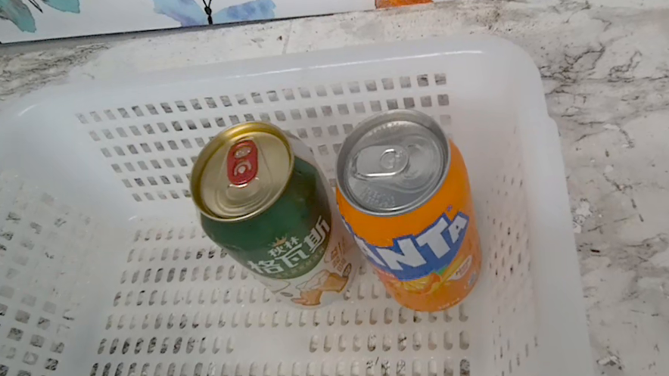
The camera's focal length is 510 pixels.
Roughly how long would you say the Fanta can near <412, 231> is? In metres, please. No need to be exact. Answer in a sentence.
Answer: I make the Fanta can near <412, 231> about 0.11 m.
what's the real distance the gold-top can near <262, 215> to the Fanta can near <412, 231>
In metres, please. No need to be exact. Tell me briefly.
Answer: roughly 0.07 m
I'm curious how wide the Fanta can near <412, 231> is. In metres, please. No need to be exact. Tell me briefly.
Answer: About 0.06 m across.
